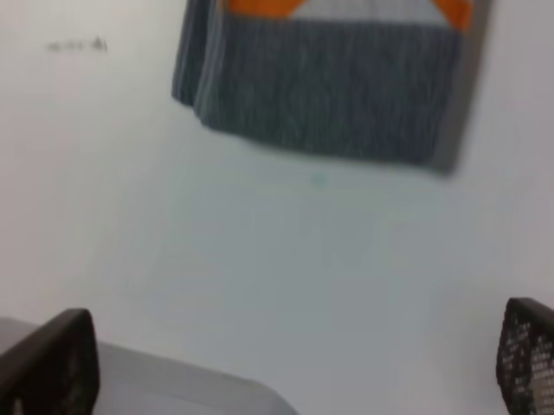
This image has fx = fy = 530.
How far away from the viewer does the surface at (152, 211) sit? 37.0 cm
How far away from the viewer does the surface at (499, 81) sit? 32.2 cm
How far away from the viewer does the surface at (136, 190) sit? 36.9 cm
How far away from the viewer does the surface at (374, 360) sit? 36.8 cm
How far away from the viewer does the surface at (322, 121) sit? 31.7 cm
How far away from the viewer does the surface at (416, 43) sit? 29.4 cm
